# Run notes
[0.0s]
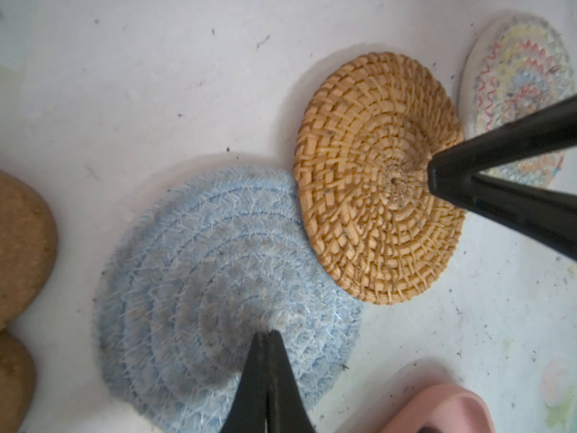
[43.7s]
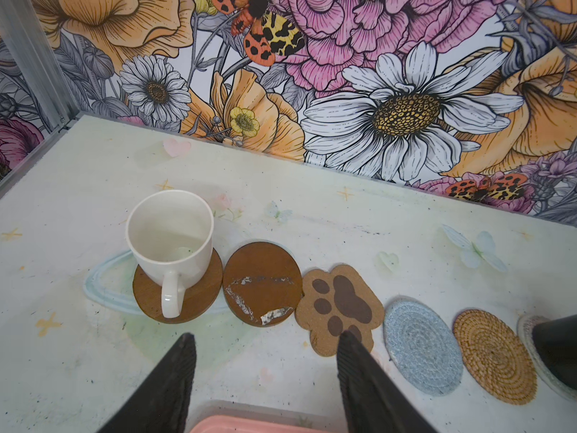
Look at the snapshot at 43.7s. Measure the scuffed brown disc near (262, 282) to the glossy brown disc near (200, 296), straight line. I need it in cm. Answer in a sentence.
My estimate is 8.1 centimeters.
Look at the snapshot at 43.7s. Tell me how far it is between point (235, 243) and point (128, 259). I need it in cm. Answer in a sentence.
I'd say 14.4 centimeters.
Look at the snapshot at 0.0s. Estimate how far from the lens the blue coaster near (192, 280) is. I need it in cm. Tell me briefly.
Approximately 8.6 centimeters.
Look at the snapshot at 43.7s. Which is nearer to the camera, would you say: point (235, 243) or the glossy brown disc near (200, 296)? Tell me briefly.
the glossy brown disc near (200, 296)
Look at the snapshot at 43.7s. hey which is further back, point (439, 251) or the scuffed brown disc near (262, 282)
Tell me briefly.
Point (439, 251), I'd say.
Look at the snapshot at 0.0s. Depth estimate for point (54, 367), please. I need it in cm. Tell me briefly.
Roughly 7.5 centimeters.
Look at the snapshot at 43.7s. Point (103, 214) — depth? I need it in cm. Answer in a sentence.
Point (103, 214) sits about 33.6 centimeters away.
